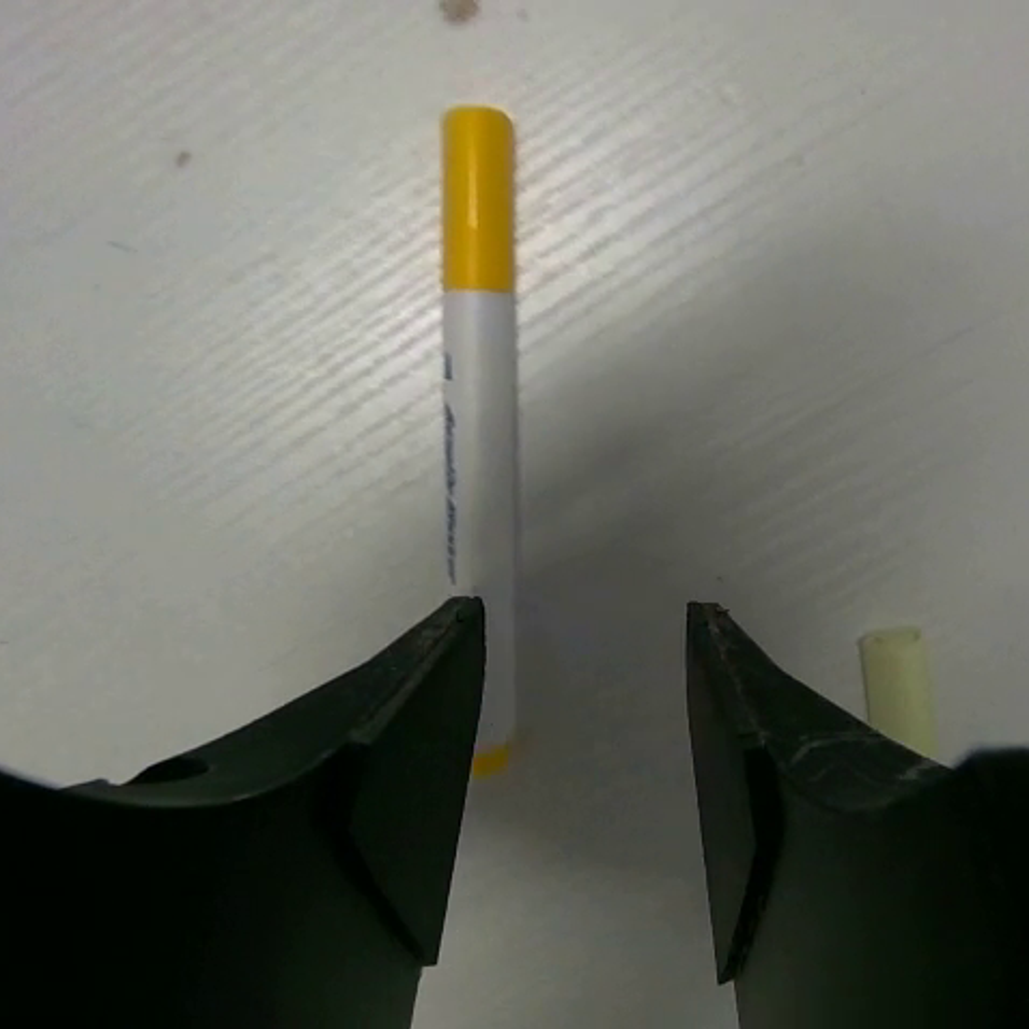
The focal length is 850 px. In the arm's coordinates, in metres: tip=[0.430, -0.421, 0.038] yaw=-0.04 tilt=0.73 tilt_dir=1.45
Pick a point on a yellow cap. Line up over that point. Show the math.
Yellow cap: pixel (478, 134)
Where the gripper would land: (579, 595)
Offset right in the image ≈ -0.018 m
Offset up in the image ≈ 0.084 m
Image right, in the arm's axes = (cos(yaw), sin(yaw)) = (cos(-0.04), sin(-0.04)) = (0.999, -0.040)
Image up, in the arm's axes = (-sin(yaw), cos(yaw)) = (0.040, 0.999)
Move = offset right × image right + offset up × image up = -0.018 × (0.999, -0.040) + 0.084 × (0.040, 0.999) = (-0.015, 0.085) m
New position = tip + move = (0.430, -0.421) + (-0.015, 0.085) = (0.415, -0.336) m
Length of the move = √((-0.015)² + 0.085²) = 0.086 m
Lined up before the move (within 0.02 m)? 0.086 ≥ 0.02, so no
